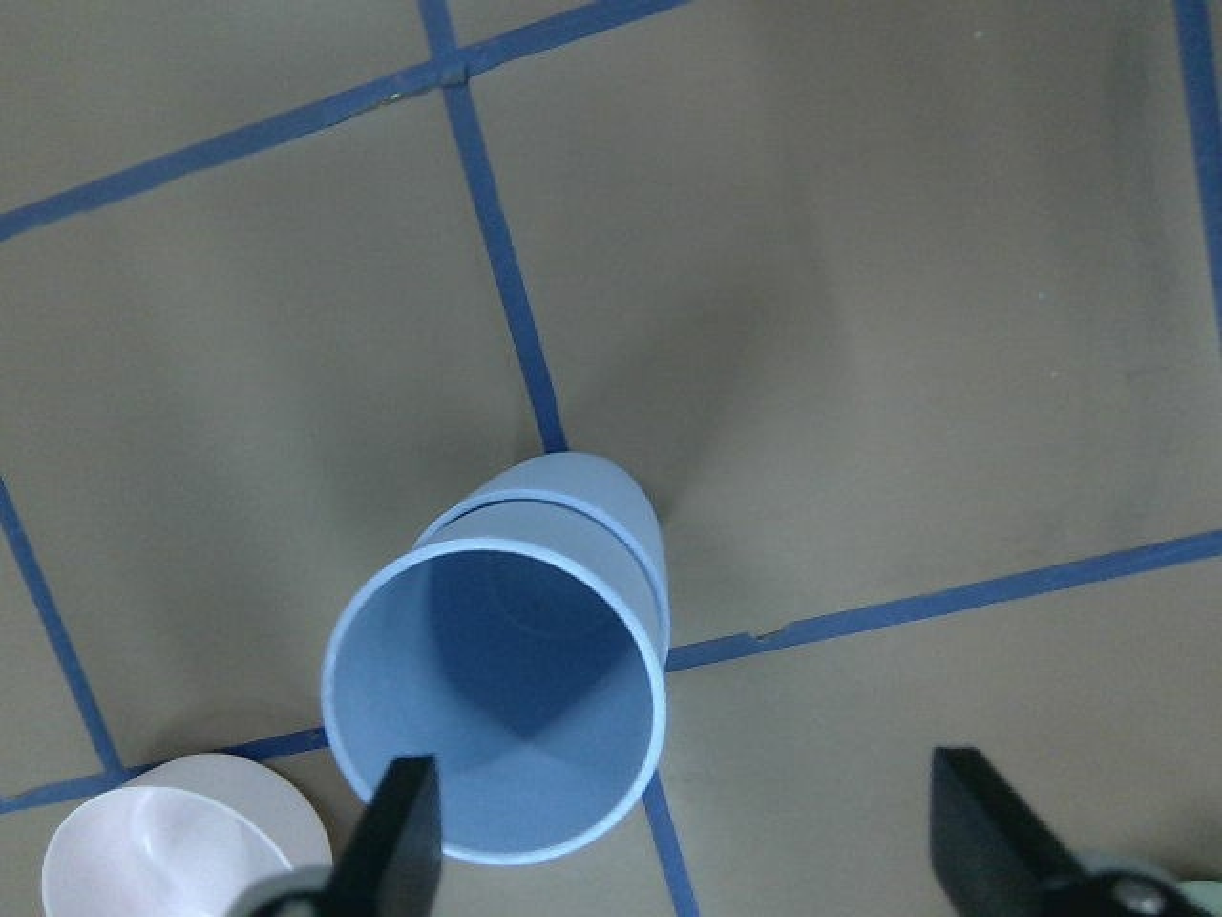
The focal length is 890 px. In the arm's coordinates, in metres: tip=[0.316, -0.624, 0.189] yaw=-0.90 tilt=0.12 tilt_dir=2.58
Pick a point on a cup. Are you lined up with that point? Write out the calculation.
Cup: at (503, 654)
Where the gripper would land: (702, 532)
Error right in the picture ~ -0.069 m
Error up in the picture ~ -0.032 m
Picture right, in the arm's axes = (cos(yaw), sin(yaw)) = (cos(-0.90), sin(-0.90)) = (0.622, -0.783)
Picture up, in the arm's axes = (-sin(yaw), cos(yaw)) = (0.783, 0.622)
Move = error right * picture right + error up * picture up = -0.069 * (0.622, -0.783) + (-0.032) * (0.783, 0.622) = (-0.068, 0.034) m
Goal = tip + move = (0.316, -0.624) + (-0.068, 0.034) = (0.248, -0.590) m
Distance to move = sqrt((-0.068)**2 + 0.034**2) = 0.076 m
Lined up (within 0.02 m)? 0.076 >= 0.02, so no
